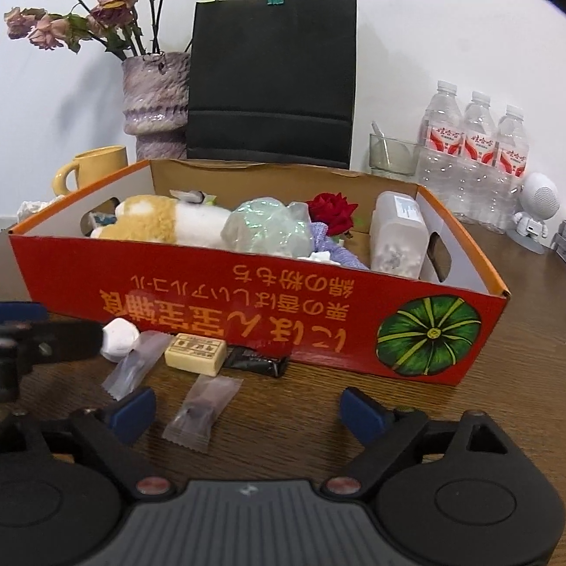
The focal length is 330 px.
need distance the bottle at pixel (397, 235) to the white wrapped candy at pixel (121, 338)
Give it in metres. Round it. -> 0.21 m
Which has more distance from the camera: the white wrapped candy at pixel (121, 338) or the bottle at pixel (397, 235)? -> The bottle
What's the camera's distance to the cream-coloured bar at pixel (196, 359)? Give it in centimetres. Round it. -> 18 cm
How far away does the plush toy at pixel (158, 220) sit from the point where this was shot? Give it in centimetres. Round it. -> 24 cm
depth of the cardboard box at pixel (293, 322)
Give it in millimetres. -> 170 mm
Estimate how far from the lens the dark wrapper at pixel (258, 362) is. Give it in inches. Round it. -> 7 in
